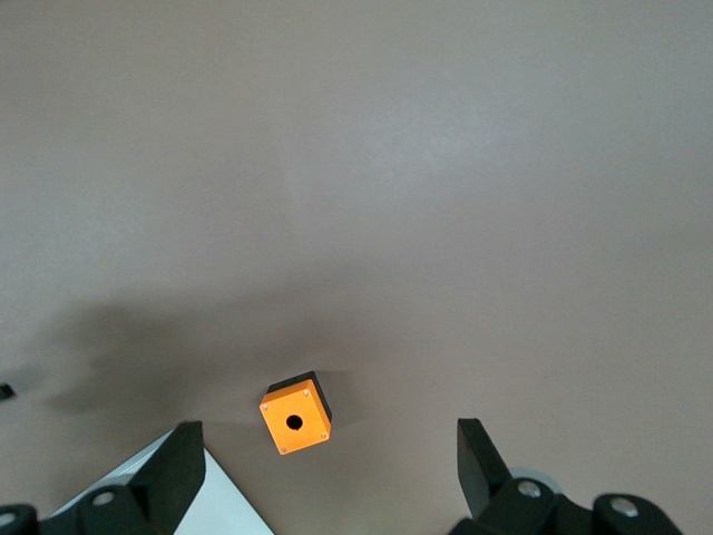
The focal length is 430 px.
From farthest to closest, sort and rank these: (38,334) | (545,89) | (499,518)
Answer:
(38,334) > (545,89) > (499,518)

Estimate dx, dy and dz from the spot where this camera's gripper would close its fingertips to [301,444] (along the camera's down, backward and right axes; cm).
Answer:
(17.4, -41.2, -6.7)

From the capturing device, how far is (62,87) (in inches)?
22.23

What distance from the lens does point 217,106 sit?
565 millimetres

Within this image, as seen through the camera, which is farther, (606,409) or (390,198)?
(606,409)

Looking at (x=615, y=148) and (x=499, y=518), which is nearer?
(x=499, y=518)

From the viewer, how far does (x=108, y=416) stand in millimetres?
640

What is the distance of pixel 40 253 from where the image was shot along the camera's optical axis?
0.60 m

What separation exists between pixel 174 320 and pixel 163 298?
35 millimetres

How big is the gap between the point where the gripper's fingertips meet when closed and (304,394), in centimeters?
41.9

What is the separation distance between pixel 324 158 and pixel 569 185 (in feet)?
1.08

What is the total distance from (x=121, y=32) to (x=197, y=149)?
173 millimetres

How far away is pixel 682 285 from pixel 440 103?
42.0 centimetres

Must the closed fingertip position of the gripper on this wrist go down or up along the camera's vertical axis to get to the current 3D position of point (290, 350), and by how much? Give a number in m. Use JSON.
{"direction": "down", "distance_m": 0.057}

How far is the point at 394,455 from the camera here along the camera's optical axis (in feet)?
2.11

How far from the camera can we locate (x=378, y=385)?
2.053ft

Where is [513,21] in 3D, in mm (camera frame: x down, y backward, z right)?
(-314, -542, 195)

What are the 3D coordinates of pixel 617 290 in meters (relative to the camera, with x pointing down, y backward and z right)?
(0.029, -0.597, 0.360)

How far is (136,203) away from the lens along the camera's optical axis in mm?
588

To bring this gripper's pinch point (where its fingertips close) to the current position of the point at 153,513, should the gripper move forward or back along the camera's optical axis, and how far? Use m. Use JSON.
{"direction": "back", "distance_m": 0.048}

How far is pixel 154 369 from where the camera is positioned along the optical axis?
2.056 ft

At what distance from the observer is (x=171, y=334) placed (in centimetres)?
61.8

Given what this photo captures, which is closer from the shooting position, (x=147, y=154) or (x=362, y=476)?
(x=147, y=154)

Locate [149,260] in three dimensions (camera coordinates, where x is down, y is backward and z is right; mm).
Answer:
(-13, -601, -293)

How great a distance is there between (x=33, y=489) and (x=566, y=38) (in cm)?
100.3

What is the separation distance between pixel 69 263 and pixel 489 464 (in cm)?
66.1

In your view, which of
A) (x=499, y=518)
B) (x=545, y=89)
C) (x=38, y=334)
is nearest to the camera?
(x=499, y=518)
